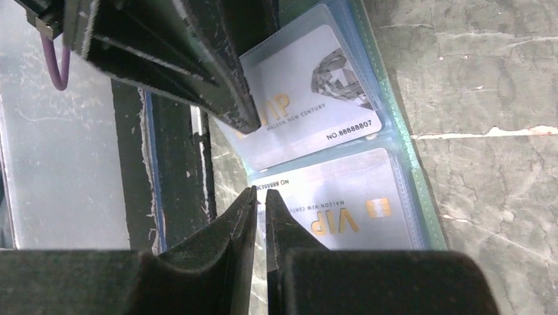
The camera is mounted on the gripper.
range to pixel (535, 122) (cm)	12.5
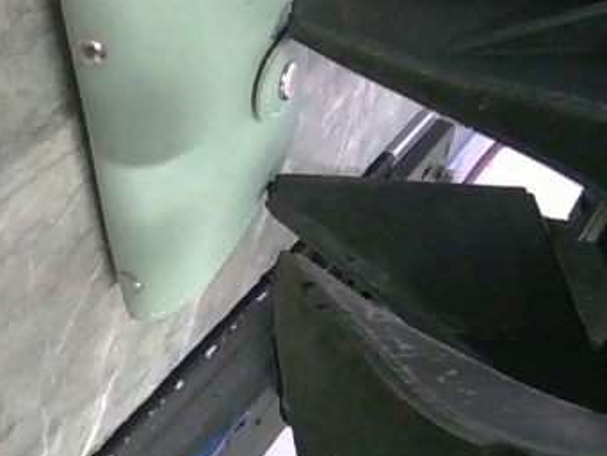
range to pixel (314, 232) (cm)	21.9
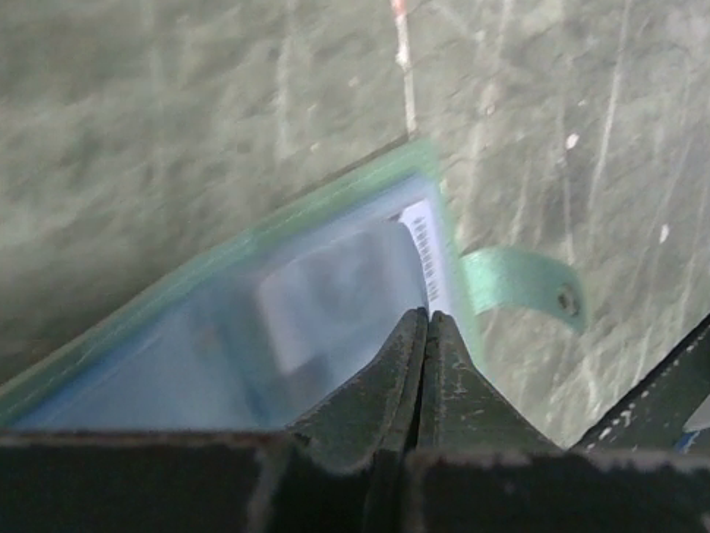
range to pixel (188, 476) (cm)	3.5
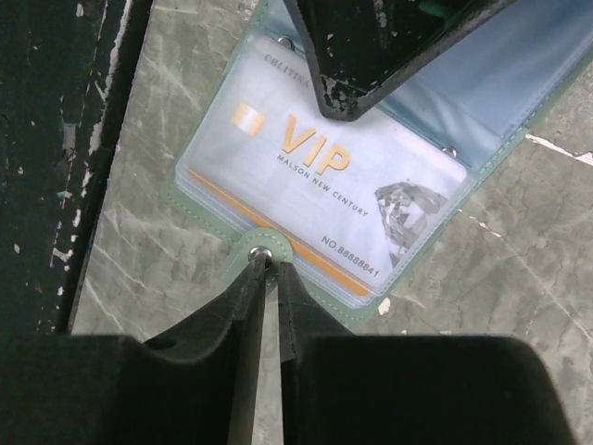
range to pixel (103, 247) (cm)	18.9
